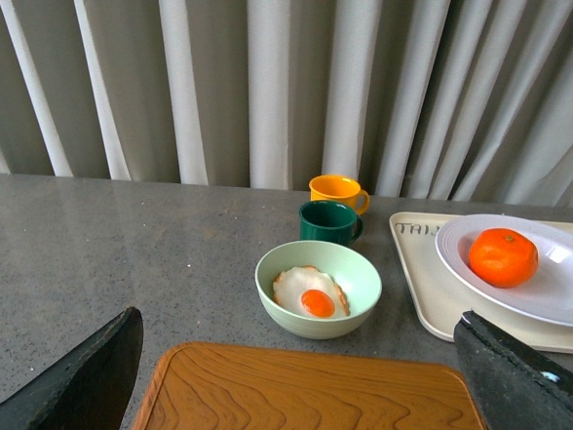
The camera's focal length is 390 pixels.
sideways move needed to align with the orange at (502, 255), in metres? Use a full sentence.

The off-center distance of the orange at (502, 255) from the gripper centerline is 0.276 m to the right.

How far from the camera would you say the orange at (502, 255) is, in metres? Tell me briefly.

The orange at (502, 255) is at a depth of 0.454 m.

